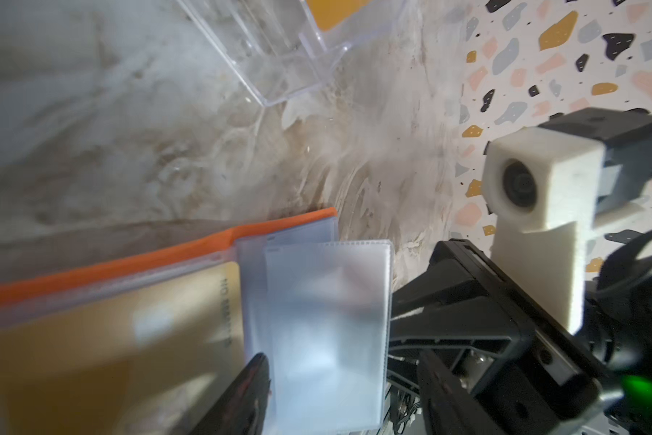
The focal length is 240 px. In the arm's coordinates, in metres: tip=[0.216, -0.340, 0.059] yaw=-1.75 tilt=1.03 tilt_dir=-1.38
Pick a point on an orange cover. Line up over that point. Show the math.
Orange cover: pixel (54, 284)
Where the gripper would land: (293, 347)
Error right in the image: about -0.061 m
Error up in the image: about 0.044 m
Image right, in the arm's axes = (cos(yaw), sin(yaw)) = (cos(-1.75), sin(-1.75)) = (-0.178, -0.984)
Image up, in the arm's axes = (-sin(yaw), cos(yaw)) = (0.984, -0.178)
Move = error right * image right + error up * image up = -0.061 * (-0.178, -0.984) + 0.044 * (0.984, -0.178) = (0.054, 0.052) m
Target = tip + move = (0.216, -0.340) + (0.054, 0.052) = (0.270, -0.288) m
Distance to move = sqrt(0.054^2 + 0.052^2) = 0.075 m
Lined up before the move (within 0.02 m)? 0.075 >= 0.02, so no
